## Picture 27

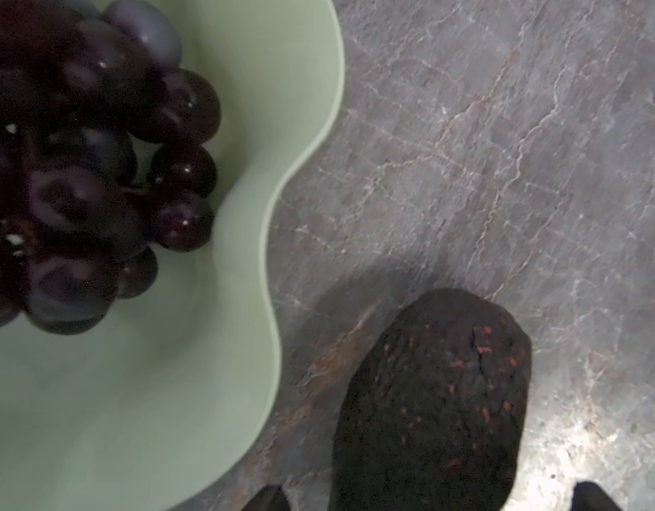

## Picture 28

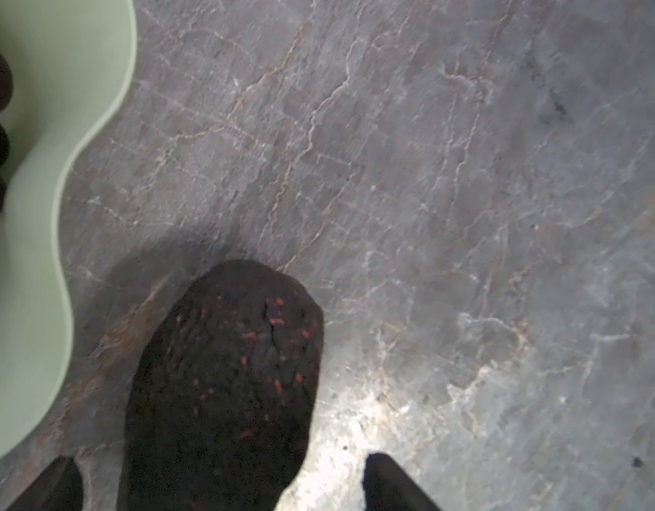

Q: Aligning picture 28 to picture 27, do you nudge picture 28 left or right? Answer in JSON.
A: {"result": "right"}
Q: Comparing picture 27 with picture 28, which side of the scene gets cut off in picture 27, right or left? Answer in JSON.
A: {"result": "right"}
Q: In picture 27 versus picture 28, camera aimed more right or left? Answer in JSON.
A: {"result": "left"}
